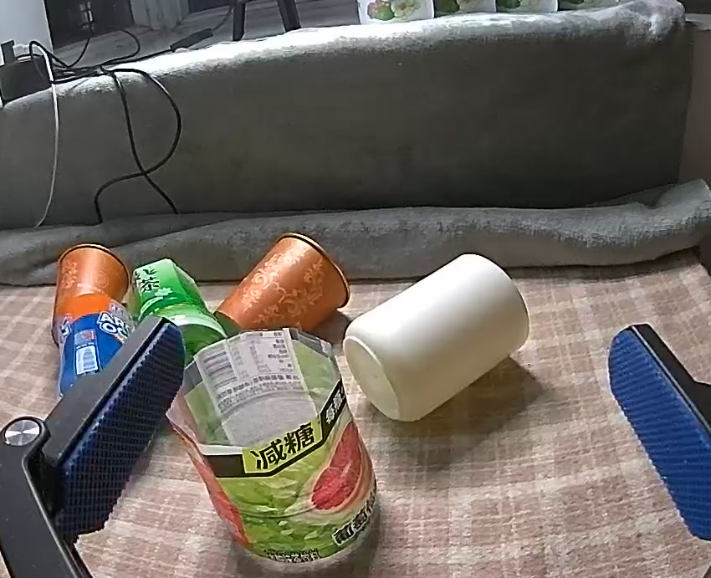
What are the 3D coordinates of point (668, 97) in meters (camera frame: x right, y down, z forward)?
(0.273, -0.155, 0.364)

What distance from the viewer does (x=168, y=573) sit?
0.784ft

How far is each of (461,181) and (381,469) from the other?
263 mm

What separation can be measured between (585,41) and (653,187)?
15.8 centimetres

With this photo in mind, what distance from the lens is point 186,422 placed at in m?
0.223

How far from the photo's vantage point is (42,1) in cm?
67.1

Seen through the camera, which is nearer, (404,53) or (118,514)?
(118,514)

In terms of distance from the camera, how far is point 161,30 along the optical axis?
3.501 ft

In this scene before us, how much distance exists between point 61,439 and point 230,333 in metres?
0.276

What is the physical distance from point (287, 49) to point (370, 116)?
0.304 ft

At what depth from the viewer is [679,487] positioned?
2.95 inches

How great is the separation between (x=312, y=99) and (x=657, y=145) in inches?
12.29

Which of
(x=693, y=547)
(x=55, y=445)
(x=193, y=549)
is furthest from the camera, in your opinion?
(x=193, y=549)

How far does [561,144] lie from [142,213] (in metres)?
0.417

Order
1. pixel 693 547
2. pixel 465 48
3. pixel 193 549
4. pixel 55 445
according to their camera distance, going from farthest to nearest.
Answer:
pixel 465 48
pixel 193 549
pixel 693 547
pixel 55 445

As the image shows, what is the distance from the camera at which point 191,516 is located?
0.272 m

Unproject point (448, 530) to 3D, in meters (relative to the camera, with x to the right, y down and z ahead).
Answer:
(0.045, 0.128, 0.245)

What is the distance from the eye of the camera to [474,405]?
31.7 cm

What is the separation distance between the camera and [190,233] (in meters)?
0.468

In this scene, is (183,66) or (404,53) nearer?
(404,53)

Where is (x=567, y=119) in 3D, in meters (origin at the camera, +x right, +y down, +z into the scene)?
(0.180, -0.139, 0.393)

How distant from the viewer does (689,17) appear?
338 mm

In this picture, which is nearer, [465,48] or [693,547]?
[693,547]
